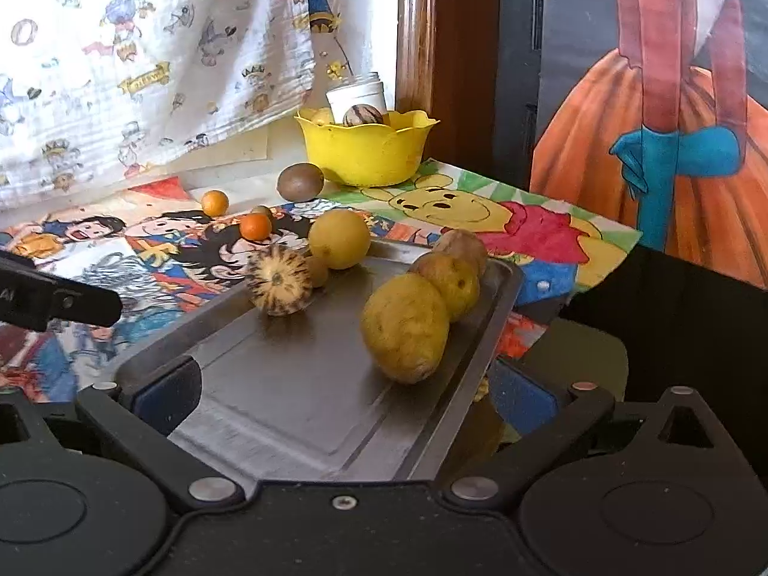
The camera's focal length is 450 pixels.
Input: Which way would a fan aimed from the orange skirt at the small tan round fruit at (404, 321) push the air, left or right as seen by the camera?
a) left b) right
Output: a) left
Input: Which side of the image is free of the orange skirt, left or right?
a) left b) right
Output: a) left
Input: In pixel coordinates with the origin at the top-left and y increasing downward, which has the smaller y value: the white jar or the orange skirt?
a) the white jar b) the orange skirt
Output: a) the white jar
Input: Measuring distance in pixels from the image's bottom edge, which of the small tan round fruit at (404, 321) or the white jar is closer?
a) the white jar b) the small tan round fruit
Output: b) the small tan round fruit
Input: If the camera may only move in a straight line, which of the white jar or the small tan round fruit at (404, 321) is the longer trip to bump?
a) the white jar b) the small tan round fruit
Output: a) the white jar
